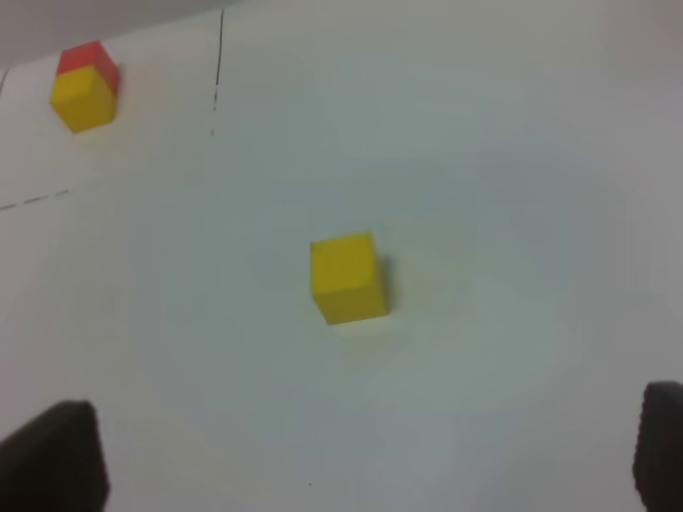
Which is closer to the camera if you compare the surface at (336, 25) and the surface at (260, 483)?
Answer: the surface at (260, 483)
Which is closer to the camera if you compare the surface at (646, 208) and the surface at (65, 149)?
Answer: the surface at (646, 208)
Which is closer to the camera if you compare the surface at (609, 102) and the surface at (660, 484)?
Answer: the surface at (660, 484)
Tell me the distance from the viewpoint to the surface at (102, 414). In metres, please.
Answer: 0.41 metres
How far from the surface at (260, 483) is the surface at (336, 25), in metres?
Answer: 0.43 metres
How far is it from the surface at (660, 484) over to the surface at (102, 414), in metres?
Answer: 0.37 metres
